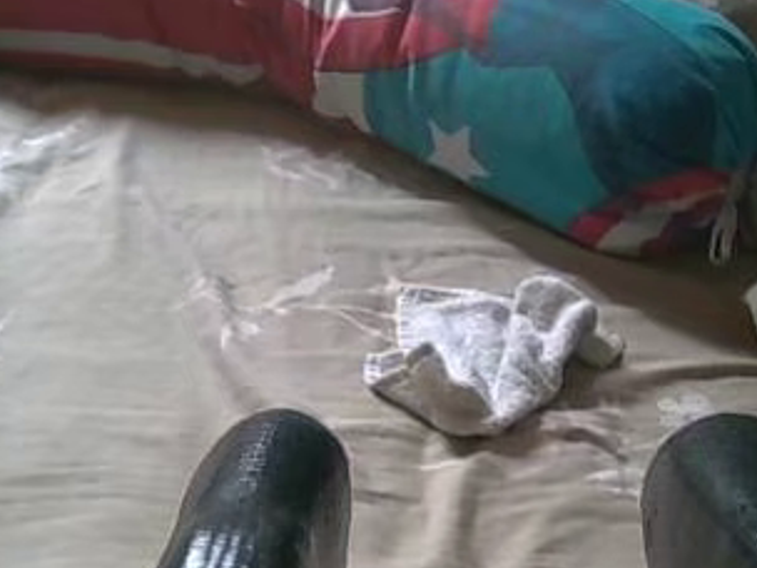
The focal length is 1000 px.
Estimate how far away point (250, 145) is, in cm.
91.6
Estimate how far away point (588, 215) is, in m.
0.802
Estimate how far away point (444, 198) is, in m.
0.883
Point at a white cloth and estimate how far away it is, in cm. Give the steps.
Pixel: (484, 352)
Endpoints: (363, 370), (623, 345)
Size in pixels = sqrt((623 - 363)^2 + (370 - 345)^2) = 261 px
Physical size: about 19.6 cm
Depth = focal length * physical size / size in pixels = 1000 * 19.6 / 261 = 75.1 cm
